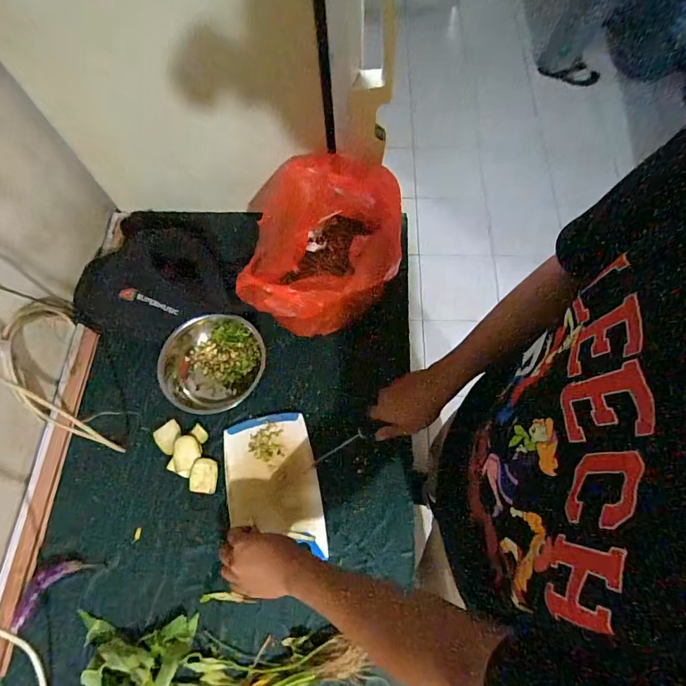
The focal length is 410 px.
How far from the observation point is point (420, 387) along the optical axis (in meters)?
0.584

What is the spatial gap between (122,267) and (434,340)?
1163 millimetres

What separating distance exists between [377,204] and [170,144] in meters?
0.415

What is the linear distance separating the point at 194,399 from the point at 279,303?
25.9 cm

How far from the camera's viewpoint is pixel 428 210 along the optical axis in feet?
4.620

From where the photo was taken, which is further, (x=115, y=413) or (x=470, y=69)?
(x=470, y=69)

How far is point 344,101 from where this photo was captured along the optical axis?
83.2 centimetres

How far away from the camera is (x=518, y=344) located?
1.626 feet

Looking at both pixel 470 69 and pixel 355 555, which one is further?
pixel 470 69

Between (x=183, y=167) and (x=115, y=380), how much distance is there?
1.458ft

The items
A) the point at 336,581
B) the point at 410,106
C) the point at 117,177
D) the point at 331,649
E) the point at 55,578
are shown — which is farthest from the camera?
the point at 410,106

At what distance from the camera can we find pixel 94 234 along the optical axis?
890 mm

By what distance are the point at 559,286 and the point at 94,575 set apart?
773 mm

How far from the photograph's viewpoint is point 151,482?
2.242 feet

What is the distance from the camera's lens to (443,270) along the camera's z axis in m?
1.594

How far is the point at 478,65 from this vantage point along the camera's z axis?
839 millimetres

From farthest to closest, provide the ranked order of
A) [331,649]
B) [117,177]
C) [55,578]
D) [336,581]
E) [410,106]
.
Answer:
[410,106]
[117,177]
[55,578]
[331,649]
[336,581]

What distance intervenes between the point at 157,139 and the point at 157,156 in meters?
0.043

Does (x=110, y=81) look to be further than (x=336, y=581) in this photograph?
Yes

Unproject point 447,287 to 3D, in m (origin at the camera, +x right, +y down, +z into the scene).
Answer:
(0.405, -0.214, 1.597)

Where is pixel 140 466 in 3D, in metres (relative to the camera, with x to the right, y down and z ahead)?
(-0.339, 0.207, 0.691)

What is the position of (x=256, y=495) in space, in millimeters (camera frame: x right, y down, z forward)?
(-141, 248, 670)

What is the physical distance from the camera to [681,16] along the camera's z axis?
2.058ft
